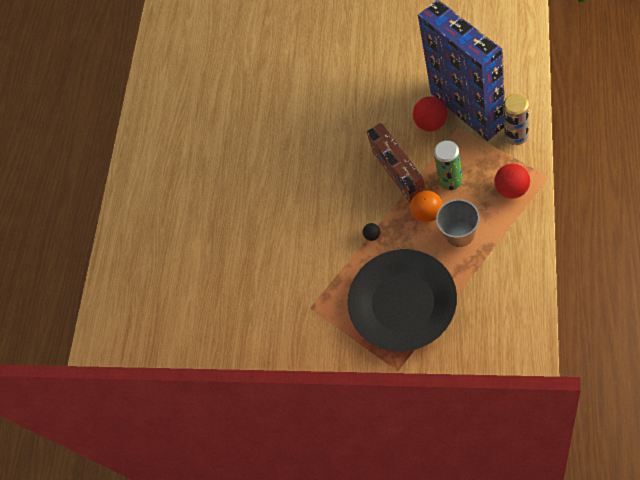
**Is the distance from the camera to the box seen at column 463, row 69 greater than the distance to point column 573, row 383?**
yes

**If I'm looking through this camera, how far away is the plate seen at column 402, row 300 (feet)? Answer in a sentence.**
Looking through the camera, the plate seen at column 402, row 300 is about 6.2 feet away.

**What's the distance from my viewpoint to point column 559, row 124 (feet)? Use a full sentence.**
The camera's distance to point column 559, row 124 comes out to 9.3 feet.

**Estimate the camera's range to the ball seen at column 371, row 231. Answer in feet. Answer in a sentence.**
From the lens, the ball seen at column 371, row 231 is about 6.4 feet away.

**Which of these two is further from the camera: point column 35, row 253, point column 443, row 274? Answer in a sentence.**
Of point column 35, row 253 and point column 443, row 274, the camera is farther from point column 35, row 253.

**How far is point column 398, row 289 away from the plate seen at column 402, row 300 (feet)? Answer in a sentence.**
Point column 398, row 289 and the plate seen at column 402, row 300 are 0.1 feet apart.

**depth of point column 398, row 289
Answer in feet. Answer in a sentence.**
From the lens, point column 398, row 289 is about 6.3 feet away.

